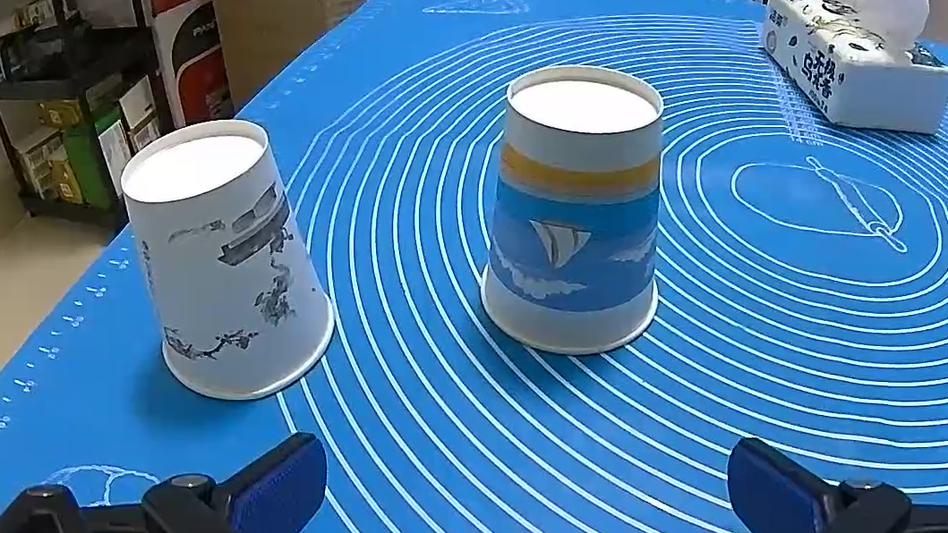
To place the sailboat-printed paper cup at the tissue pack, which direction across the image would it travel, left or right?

Right

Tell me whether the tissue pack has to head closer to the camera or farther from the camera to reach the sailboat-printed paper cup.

Closer

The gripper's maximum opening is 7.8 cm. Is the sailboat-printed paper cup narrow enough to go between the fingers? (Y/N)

Y

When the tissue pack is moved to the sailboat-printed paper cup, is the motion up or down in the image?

Down

